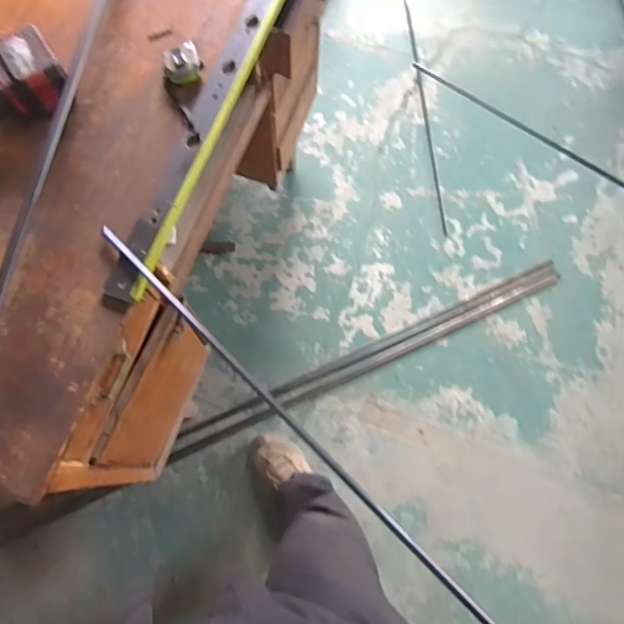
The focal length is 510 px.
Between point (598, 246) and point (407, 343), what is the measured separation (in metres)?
0.665

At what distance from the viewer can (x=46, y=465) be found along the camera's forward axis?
64.9 cm

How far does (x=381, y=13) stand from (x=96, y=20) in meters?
1.343

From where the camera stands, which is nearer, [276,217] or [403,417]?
[403,417]

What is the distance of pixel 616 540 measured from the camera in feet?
4.385

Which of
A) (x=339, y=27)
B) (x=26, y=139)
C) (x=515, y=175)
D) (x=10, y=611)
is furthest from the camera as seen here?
(x=339, y=27)

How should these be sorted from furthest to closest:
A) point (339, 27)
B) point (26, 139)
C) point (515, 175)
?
point (339, 27) > point (515, 175) > point (26, 139)

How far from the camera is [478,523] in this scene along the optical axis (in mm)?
1357

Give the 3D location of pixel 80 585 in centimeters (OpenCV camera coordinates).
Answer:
(-57.9, 67.1, 129.2)

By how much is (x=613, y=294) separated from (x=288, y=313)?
3.099ft

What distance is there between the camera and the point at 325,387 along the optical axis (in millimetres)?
1442

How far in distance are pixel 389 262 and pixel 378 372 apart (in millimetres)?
331

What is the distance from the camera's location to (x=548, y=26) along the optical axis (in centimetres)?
181.6

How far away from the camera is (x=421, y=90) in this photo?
5.703 feet

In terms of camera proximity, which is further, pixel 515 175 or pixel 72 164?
pixel 515 175

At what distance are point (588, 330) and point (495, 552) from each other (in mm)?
661

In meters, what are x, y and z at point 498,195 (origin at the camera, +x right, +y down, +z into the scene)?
(0.579, -0.370, 1.628)

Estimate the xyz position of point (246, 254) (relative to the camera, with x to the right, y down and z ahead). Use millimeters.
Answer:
(-204, -179, 1543)

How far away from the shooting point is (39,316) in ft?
2.298

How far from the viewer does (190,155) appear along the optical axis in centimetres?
76.7

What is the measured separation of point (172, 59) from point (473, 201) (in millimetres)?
1104

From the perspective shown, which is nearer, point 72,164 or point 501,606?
point 72,164

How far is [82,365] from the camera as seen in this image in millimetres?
682
